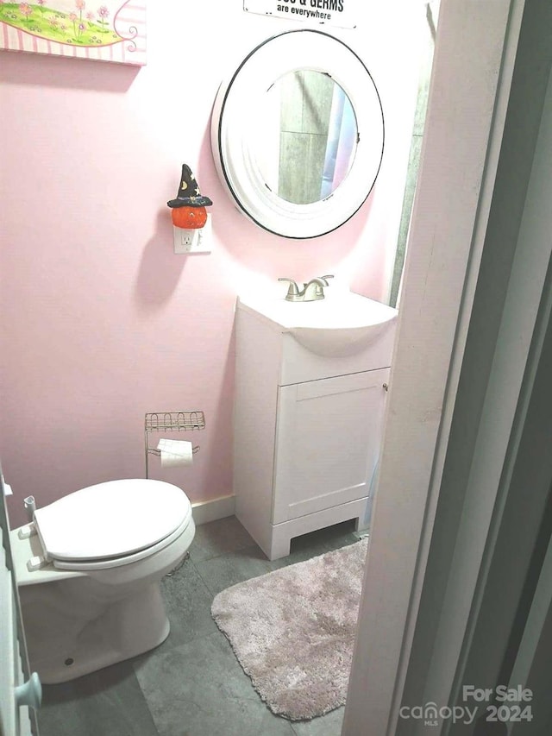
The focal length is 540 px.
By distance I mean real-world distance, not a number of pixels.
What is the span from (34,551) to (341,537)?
1221mm

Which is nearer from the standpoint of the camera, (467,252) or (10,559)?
(467,252)

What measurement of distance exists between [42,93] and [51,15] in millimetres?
200

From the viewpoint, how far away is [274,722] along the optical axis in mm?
1504

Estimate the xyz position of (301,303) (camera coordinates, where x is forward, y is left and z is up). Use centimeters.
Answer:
(207, -10, 25)

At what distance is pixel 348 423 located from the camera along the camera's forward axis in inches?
81.0

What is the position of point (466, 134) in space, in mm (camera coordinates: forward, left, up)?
(519, -184, 227)

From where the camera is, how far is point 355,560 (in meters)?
2.09

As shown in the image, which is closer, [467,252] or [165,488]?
[467,252]

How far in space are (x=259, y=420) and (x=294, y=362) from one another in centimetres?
31

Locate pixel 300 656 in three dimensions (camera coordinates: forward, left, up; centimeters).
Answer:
(168, -8, -90)

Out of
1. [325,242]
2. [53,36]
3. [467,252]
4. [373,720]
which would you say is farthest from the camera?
[325,242]

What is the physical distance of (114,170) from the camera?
1701 millimetres

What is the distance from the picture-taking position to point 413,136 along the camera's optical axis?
2.11 m

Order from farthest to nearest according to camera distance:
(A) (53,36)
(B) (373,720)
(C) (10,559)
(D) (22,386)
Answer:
(D) (22,386) > (A) (53,36) > (C) (10,559) > (B) (373,720)

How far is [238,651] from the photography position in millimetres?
1692

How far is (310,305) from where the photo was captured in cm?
207

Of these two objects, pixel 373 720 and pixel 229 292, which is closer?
pixel 373 720

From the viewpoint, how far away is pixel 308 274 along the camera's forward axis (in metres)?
2.16

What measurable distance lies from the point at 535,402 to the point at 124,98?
1.60m

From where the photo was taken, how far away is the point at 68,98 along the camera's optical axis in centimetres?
158

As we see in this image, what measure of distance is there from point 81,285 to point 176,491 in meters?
0.75

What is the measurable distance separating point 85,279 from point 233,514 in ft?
3.91
